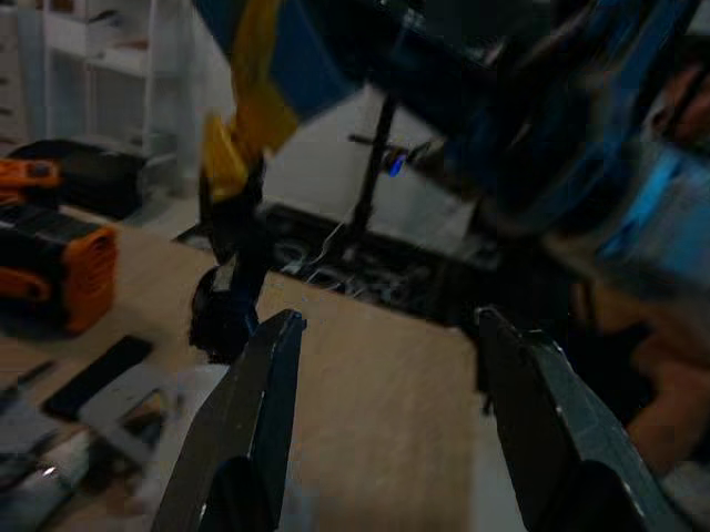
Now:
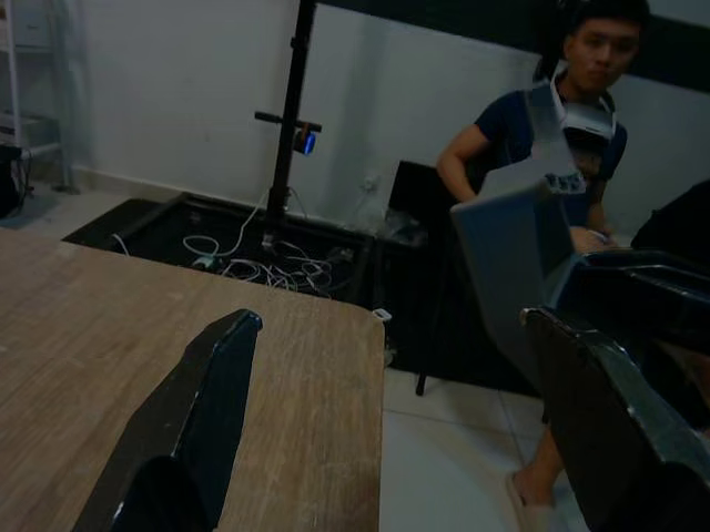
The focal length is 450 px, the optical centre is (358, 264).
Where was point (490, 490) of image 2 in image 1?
hidden
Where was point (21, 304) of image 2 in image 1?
hidden
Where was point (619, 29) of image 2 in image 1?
out of view
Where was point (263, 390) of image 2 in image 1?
[399, 391]
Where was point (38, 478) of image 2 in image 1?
hidden
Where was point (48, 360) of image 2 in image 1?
hidden
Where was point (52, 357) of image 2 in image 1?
hidden
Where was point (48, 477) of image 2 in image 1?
hidden
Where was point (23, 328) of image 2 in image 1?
hidden
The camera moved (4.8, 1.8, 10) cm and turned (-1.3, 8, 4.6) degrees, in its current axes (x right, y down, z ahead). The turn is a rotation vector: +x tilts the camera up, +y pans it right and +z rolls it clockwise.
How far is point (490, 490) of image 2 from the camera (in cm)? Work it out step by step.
Same point in image 1: hidden, so can't triangulate
Depth: about 102.1 cm
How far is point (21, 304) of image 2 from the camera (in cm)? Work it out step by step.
Same point in image 1: hidden, so can't triangulate
Depth: about 29.6 cm
